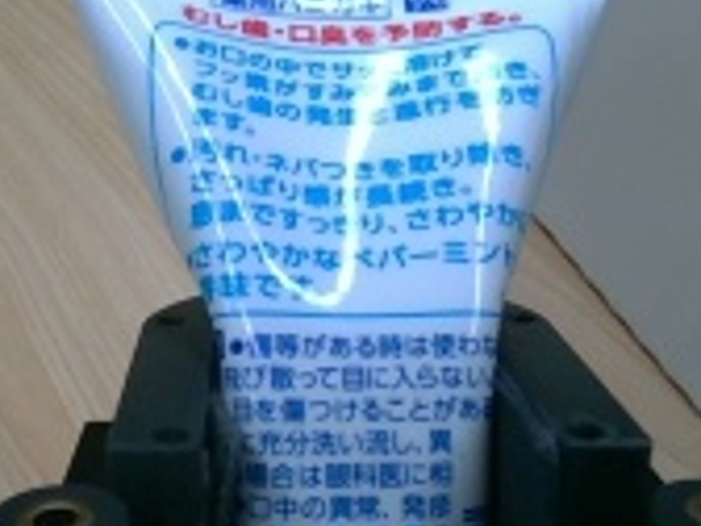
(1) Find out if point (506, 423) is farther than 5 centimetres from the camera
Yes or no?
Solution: Yes.
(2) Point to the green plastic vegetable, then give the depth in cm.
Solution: I can't find the green plastic vegetable in this picture.
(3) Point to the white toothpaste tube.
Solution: (352, 156)
